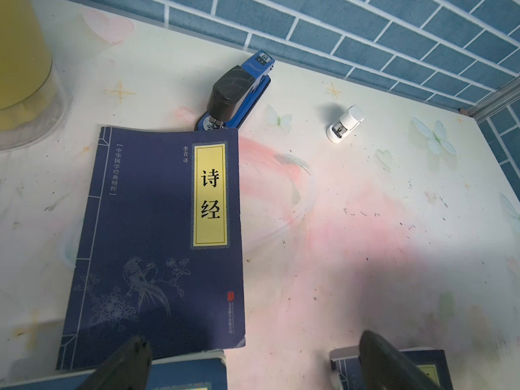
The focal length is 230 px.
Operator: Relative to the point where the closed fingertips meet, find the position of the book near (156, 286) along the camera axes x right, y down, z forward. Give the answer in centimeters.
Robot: (-7.8, 0.9, 9.1)
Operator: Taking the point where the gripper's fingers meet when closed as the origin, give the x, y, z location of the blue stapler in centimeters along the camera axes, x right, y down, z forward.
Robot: (-1.5, -16.1, 13.5)
